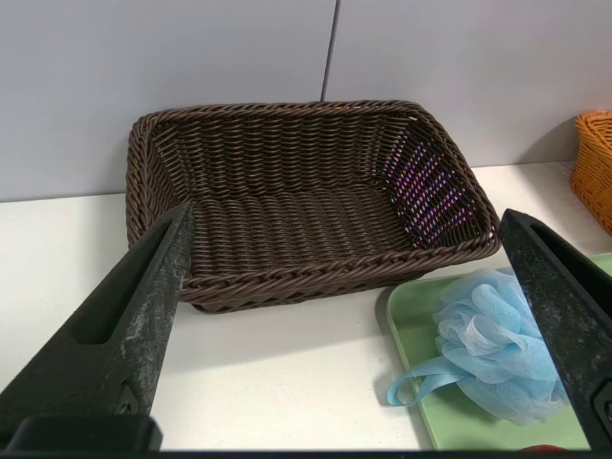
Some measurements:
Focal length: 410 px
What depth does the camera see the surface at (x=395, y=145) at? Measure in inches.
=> approx. 17.8 in
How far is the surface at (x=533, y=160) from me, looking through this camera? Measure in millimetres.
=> approx. 565 mm
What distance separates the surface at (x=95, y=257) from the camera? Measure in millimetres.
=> approx. 395 mm
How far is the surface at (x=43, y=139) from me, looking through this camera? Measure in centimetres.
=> approx. 37.9 cm
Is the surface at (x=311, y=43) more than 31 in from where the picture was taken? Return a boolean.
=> false
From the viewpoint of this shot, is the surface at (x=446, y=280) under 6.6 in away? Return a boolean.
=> false
